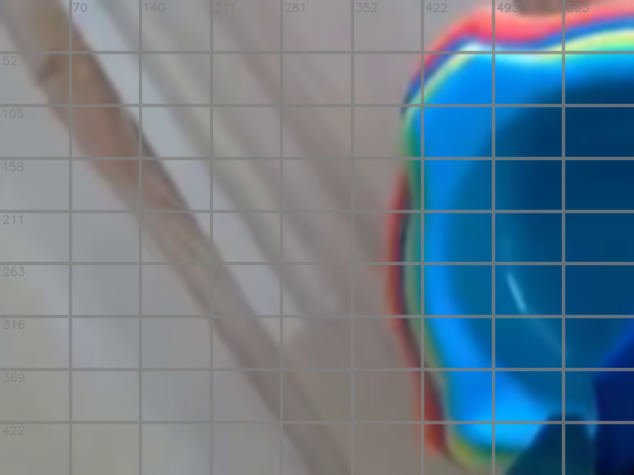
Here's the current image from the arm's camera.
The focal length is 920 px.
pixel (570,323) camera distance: 14 cm
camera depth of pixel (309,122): 21 cm
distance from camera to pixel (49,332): 24 cm
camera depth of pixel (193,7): 22 cm
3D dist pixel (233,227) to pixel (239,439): 5 cm
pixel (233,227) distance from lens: 22 cm
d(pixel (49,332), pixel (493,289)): 14 cm
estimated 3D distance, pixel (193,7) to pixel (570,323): 12 cm
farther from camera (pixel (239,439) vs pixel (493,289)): pixel (239,439)
